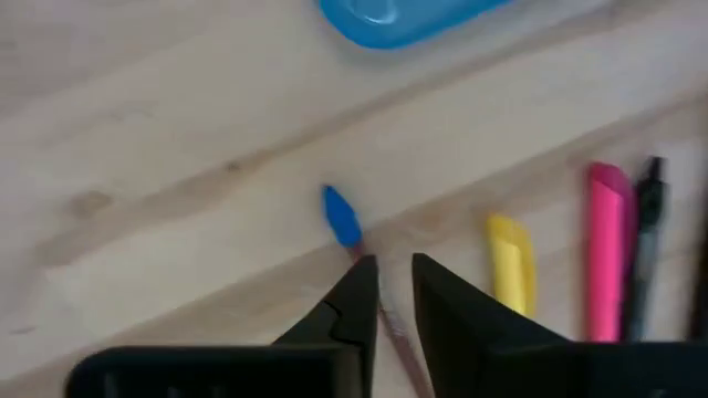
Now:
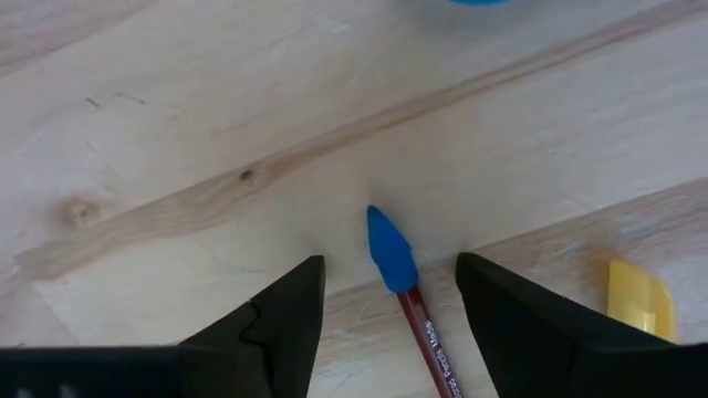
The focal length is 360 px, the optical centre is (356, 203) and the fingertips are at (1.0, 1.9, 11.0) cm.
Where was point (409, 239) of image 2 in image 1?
[354, 208]
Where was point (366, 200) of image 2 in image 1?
[321, 181]
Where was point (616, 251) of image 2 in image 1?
[492, 208]
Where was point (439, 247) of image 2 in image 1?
[375, 212]
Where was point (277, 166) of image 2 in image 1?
[258, 160]
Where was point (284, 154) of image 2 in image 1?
[262, 152]
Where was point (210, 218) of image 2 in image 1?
[206, 201]
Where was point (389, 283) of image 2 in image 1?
[342, 242]
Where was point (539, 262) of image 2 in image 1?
[444, 218]
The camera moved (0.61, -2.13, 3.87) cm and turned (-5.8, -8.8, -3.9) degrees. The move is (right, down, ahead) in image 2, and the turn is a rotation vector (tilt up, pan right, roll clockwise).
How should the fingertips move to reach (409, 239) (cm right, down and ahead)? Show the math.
In image 1: (354, 208)
Lens distortion: small
Corrected for the turn = (354, 208) rotated by (5.8, 8.8, 3.9) degrees = (411, 173)
Disparity in y = 173 - 239 = -66 px
Pixels from centre = 173 - 203 = -30 px
Depth = (focal length * move down - pixels from centre * move ahead) / disparity = (360 * (-2.13) - (-30) * 3.87) / (-66) = (-766.8 - (-116.1)) / (-66) = -650.7 / (-66) = 9.9 cm
Right of the camera = (x - centre x) * depth / focal length = (409 - 356) * 9.9 / 360 = 1.5 cm
Down from the camera = (y - centre y) * depth / focal length = (239 - 203) * 9.9 / 360 = 1.0 cm
Offset = (right, down, depth) - fingertips = (1.5, 1.0, 9.9) - (1.0, 1.9, 11.0) = (0.5, -0.9, -1.1) cm
Between the fingers? maybe
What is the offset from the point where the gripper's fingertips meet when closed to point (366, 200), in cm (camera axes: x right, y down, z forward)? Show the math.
In image 1: (321, 181)
Lens distortion: small
Corrected for the turn = (321, 181) rotated by (5.8, 8.8, 3.9) degrees = (379, 144)
Disparity in y = 144 - 200 = -56 px
Pixels from centre = 144 - 203 = -59 px
Depth = (focal length * move down - pixels from centre * move ahead) / disparity = (360 * (-2.13) - (-59) * 3.87) / (-56) = (-766.8 - (-228.33)) / (-56) = -538.47 / (-56) = 9.6 cm
Right of the camera = (x - centre x) * depth / focal length = (366 - 356) * 9.6 / 360 = 0.3 cm
Down from the camera = (y - centre y) * depth / focal length = (200 - 203) * 9.6 / 360 = -0.1 cm
Offset = (right, down, depth) - fingertips = (0.3, -0.1, 9.6) - (1.0, 1.9, 11.0) = (-0.7, -2.0, -1.4) cm
Between the fingers? no
